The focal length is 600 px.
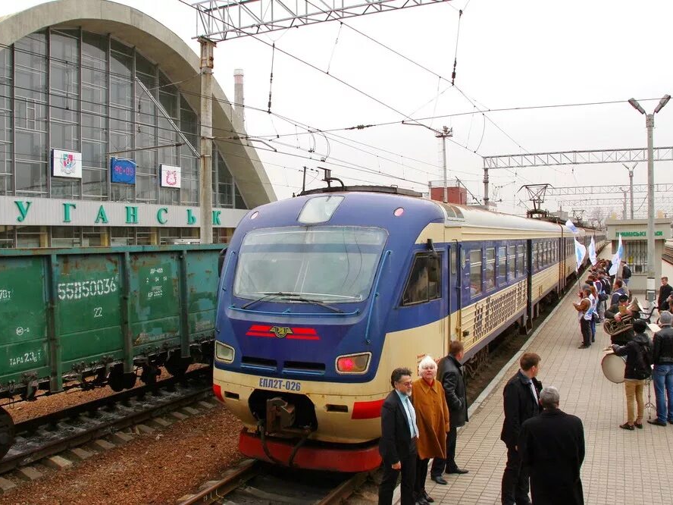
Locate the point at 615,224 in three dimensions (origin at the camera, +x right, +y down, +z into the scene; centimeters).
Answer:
(1194, -121, 2562)

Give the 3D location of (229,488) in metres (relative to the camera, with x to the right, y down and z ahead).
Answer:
(-1.17, 2.57, 6.51)

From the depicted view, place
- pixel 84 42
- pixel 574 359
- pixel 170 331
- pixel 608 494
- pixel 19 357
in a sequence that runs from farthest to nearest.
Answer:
pixel 84 42 → pixel 574 359 → pixel 170 331 → pixel 19 357 → pixel 608 494

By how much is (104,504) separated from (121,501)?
18 centimetres

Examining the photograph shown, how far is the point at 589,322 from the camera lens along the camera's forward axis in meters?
14.3

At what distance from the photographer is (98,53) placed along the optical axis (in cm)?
3222

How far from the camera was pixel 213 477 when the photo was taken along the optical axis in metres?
7.18

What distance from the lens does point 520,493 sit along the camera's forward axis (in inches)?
226

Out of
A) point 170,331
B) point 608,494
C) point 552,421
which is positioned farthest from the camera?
point 170,331

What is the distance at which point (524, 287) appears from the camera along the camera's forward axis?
14484mm

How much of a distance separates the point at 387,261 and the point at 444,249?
1.52 m

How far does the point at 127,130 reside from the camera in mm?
33130

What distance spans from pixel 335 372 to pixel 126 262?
4.95 meters

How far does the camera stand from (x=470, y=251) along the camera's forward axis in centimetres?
907

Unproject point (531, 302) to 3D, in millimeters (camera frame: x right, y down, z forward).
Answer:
(5134, 1327, 15760)

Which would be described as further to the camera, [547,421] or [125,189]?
[125,189]

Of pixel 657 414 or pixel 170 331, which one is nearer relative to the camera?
pixel 657 414

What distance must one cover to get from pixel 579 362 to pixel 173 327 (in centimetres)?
844

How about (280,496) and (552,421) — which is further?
(280,496)

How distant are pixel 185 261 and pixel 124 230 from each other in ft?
80.9

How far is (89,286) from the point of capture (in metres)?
8.88

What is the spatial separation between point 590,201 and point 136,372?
2742 inches

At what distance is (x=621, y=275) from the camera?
2119 cm
